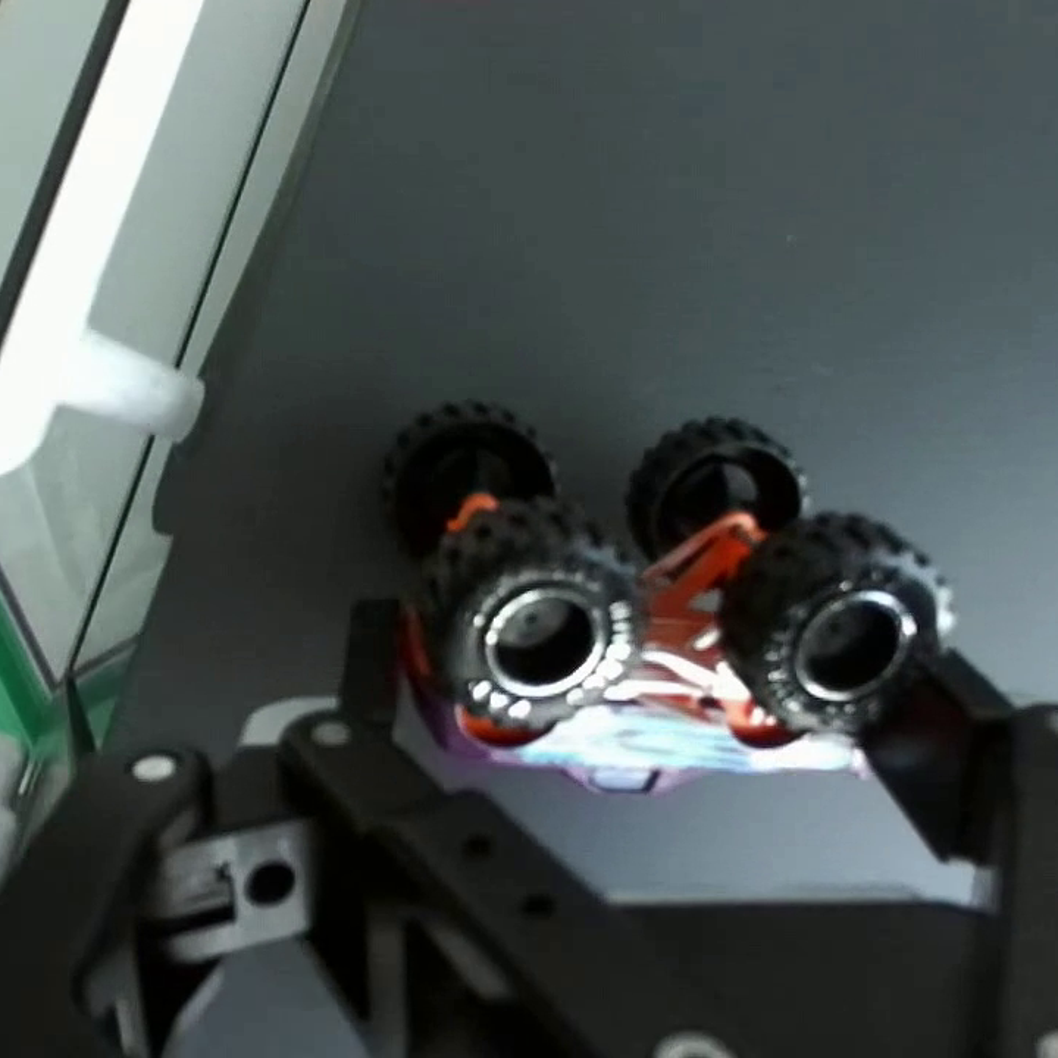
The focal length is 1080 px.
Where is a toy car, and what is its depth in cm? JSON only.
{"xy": [606, 670], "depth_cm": 14.1}
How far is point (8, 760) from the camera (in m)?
0.281
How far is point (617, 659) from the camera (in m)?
0.141
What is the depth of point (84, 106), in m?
0.169
